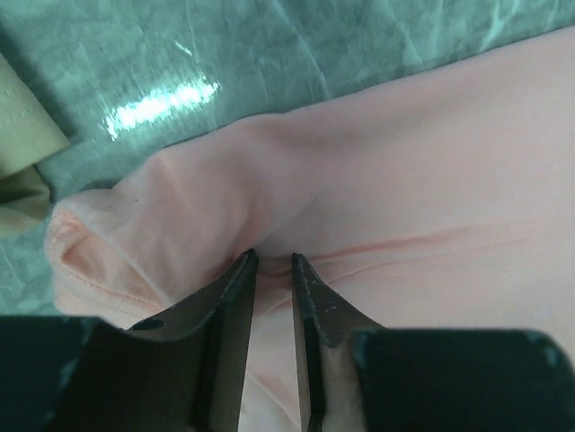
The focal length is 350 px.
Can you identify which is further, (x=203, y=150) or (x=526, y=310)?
(x=526, y=310)

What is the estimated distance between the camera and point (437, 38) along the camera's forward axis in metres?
0.129

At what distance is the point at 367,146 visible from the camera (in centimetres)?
13.9

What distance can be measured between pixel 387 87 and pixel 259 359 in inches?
5.29

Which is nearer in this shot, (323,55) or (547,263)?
(323,55)

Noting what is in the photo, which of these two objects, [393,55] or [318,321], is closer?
[318,321]

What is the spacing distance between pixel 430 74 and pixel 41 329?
0.142m

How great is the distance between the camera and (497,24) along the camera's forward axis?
129 mm

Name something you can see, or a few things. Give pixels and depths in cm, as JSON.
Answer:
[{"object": "glossy grey-green marble tabletop", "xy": [162, 98], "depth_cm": 12.7}]

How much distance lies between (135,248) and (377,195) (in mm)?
98

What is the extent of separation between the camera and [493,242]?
0.162 metres

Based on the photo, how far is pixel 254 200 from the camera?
0.140 m

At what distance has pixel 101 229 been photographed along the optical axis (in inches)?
5.03

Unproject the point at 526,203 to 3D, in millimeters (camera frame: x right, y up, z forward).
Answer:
(107, 6, 154)

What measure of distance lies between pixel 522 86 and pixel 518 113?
0.40 inches

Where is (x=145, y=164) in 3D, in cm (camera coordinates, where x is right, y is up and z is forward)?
(-5.3, 2.0, 13.3)

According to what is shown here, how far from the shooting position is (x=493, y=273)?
168 mm

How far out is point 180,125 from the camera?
131 millimetres
